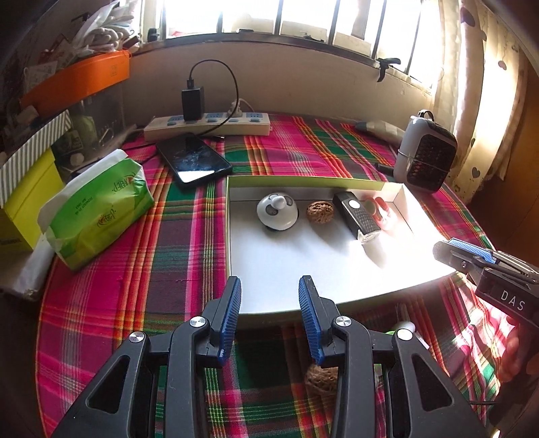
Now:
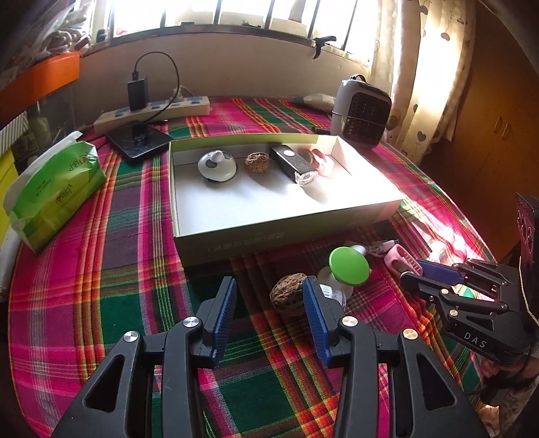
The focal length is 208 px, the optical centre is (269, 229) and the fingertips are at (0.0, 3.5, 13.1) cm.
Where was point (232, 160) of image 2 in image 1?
[294, 206]
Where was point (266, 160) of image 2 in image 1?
[330, 212]
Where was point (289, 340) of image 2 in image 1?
[320, 408]
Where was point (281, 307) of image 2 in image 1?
[320, 388]
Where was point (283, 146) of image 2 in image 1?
[348, 194]
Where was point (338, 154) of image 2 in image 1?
[401, 204]
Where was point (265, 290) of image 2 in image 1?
[310, 362]
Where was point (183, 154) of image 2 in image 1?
[241, 191]
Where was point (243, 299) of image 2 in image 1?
[287, 367]
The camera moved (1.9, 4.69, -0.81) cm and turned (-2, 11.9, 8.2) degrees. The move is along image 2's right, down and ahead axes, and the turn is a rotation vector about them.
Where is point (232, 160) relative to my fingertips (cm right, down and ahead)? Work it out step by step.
Same point in image 1: (294, 206)
Lens distortion: too large to triangulate
Depth ≈ 22.3 cm
Right of the camera ≈ -4.1 cm
Down from the camera ≈ -7.7 cm
Offset = (right, down, depth) − fingertips = (-4.1, -7.7, 22.3) − (0.0, 3.5, 13.1) = (-4.1, -11.2, 9.2) cm
Between the fingers? no
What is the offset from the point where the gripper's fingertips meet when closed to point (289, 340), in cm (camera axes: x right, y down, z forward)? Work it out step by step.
Same point in image 1: (320, 408)
Lens distortion: too large to triangulate
Depth ≈ 12.6 cm
Right of the camera ≈ 1.4 cm
Down from the camera ≈ 7.5 cm
Offset = (right, down, depth) − fingertips = (1.4, 7.5, 12.6) − (0.0, 3.5, 13.1) = (1.4, 4.0, -0.5) cm
Between the fingers? no
